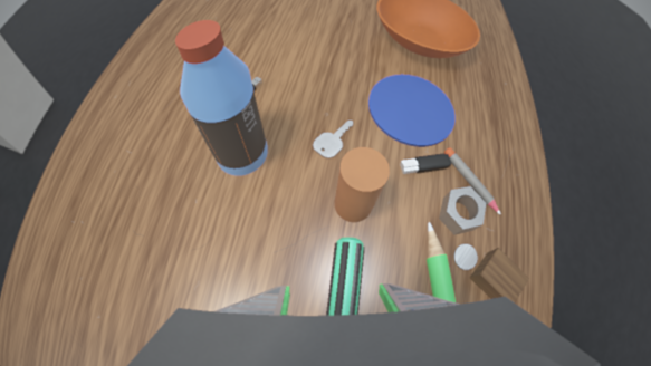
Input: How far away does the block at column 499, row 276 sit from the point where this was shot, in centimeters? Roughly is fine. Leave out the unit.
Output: 23
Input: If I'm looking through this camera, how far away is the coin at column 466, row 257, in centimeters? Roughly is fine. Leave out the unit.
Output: 26
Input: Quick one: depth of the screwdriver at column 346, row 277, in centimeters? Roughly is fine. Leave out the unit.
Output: 23
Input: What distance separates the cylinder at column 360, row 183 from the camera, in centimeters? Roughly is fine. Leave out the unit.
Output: 21
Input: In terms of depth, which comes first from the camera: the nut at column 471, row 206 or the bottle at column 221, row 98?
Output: bottle
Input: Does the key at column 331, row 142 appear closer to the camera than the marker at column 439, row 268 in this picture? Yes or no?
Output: no
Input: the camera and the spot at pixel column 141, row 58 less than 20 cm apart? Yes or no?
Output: no
